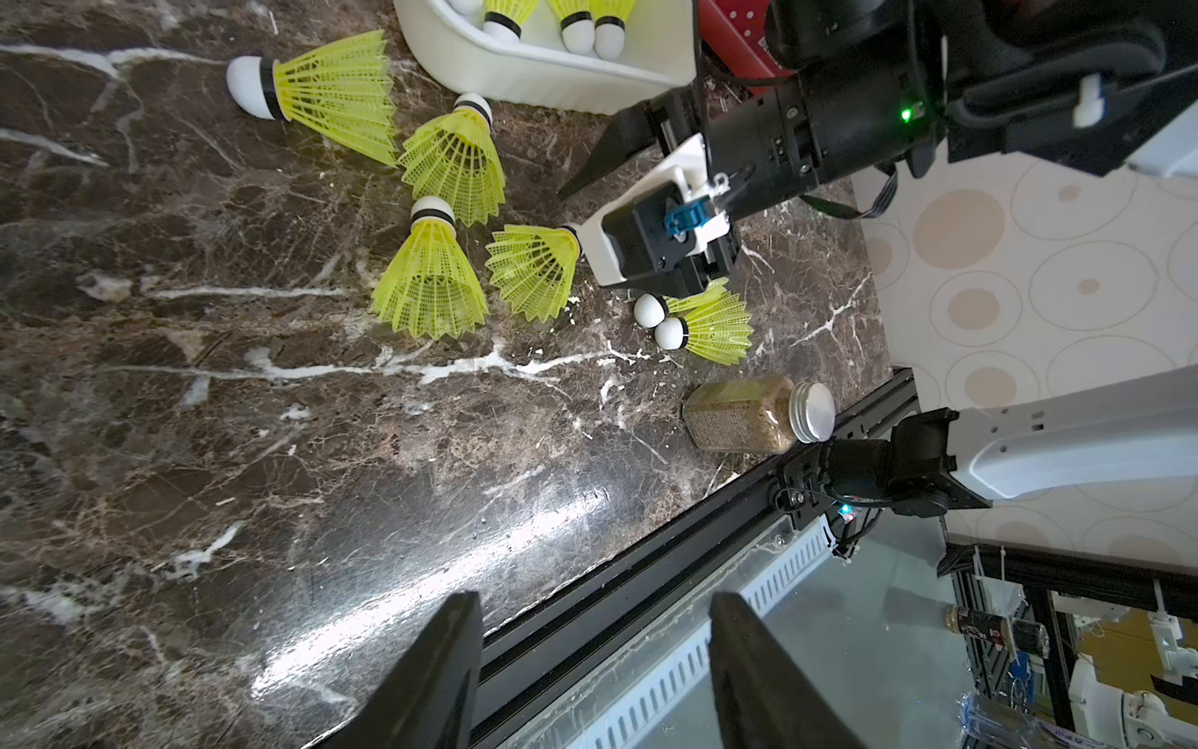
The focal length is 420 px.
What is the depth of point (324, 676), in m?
0.223
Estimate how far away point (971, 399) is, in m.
0.643
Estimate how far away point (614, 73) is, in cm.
30.0
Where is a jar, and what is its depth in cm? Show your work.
Location: (755, 414)
Edges: (685, 423), (835, 409)
Size in the image = √((835 - 685)² + (423 - 409)²) = 151 px
Real size ≈ 11.9 cm
Depth = focal length · real size / size in the image = 420 · 11.9 / 151 = 33.1 cm
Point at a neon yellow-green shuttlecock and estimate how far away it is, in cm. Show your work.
Location: (713, 331)
Edges: (694, 309), (720, 363)
Size in the image = √((720 - 694)² + (363 - 309)²) = 60 px
Real size ≈ 5.4 cm
Depth = focal length · real size / size in the image = 420 · 5.4 / 60 = 37.8 cm
